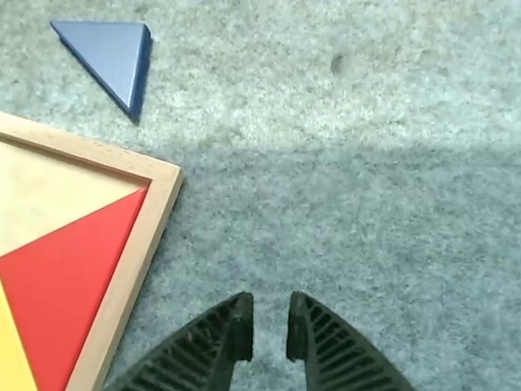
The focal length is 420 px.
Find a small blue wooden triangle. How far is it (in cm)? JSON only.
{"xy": [112, 51], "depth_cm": 19.6}
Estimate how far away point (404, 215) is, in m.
0.181
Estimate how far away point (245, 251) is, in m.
0.179
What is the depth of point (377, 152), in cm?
18.9
